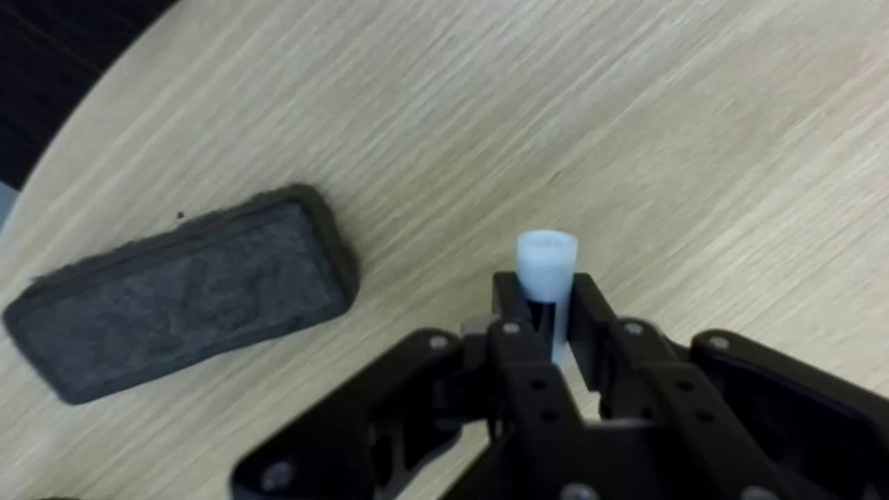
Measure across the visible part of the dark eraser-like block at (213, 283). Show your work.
Physical size ≈ 12.7 cm
Opposite edges: (19, 350), (344, 239)
Size in the image = √((344 − 19)² + (350 − 239)²) = 343 px
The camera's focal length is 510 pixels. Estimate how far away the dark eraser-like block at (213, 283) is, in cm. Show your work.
Depth = focal length × physical size / size in the image = 510 × 12.7 / 343 = 18.9 cm
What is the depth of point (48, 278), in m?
0.20
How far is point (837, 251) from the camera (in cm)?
22.6
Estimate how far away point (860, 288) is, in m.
0.23
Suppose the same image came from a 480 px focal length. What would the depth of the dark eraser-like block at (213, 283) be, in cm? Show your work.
Depth = focal length × physical size / size in the image = 480 × 12.7 / 343 = 17.8 cm
